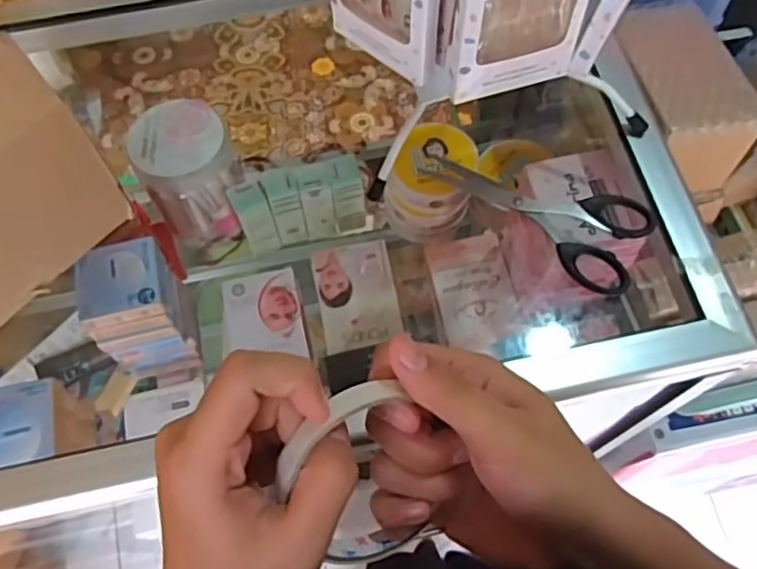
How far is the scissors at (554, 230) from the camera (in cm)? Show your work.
Edges: (419, 169), (617, 259)
True size across the view ≈ 14.6 cm
Size in the image = √((617 - 419)² + (259 - 169)²) = 217 px
Focal length ≈ 690 px
Distance = focal length · true size / size in the image = 690 · 14.6 / 217 = 46.4 cm
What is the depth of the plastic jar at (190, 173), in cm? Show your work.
Edges: (161, 102), (216, 241)
True size across the view ≈ 14.3 cm
Size in the image = √((216 - 161)² + (241 - 102)²) = 149 px
Distance = focal length · true size / size in the image = 690 · 14.3 / 149 = 66.2 cm
